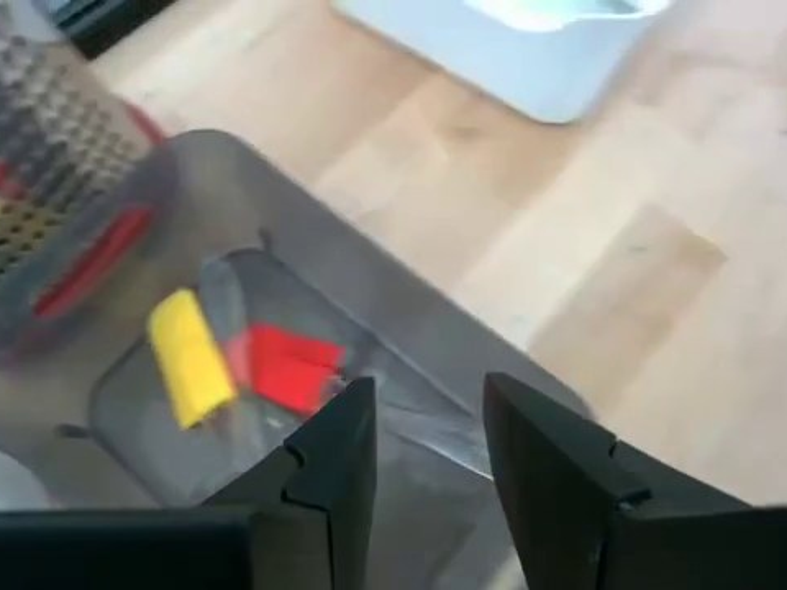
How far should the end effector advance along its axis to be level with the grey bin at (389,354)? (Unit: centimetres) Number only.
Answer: 13.2
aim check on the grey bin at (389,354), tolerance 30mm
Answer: No.
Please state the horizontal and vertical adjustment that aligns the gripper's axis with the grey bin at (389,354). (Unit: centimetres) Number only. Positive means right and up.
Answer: [-0.5, -5.5]
